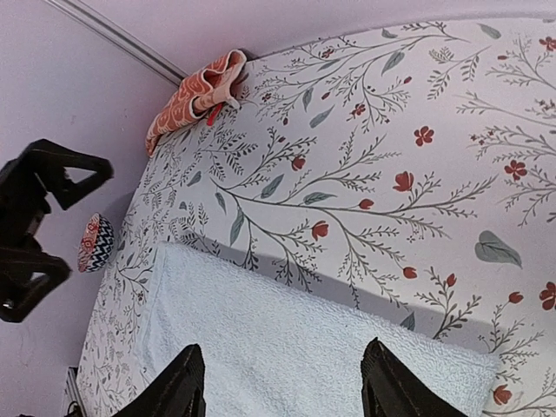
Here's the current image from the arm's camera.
Measured from the camera, the point at (392,140) is 0.215 m away.
From the look of it, the point at (213,49) is 0.473 m from the camera.
In the comparison between the point at (259,281) and the point at (440,376), the closer to the camera is the point at (440,376).
Relative to the camera, the point at (90,188) sits at a depth of 0.217 m.
